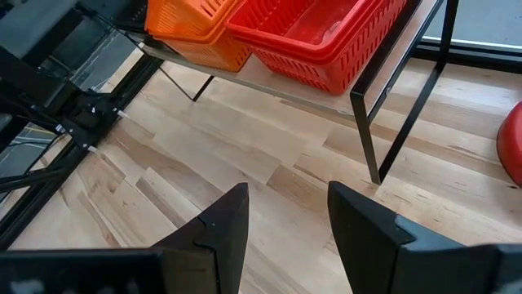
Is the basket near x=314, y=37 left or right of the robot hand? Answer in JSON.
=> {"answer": "right"}
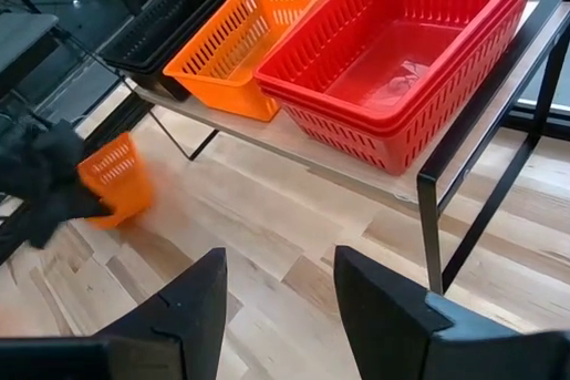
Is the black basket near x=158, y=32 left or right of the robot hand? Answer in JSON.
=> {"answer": "left"}
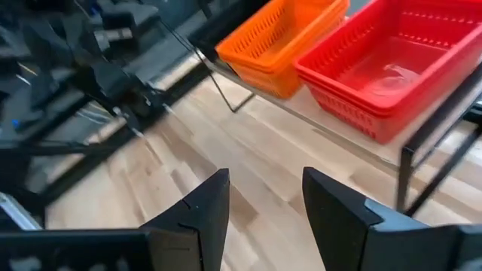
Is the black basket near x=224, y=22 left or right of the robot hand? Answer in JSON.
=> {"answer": "left"}
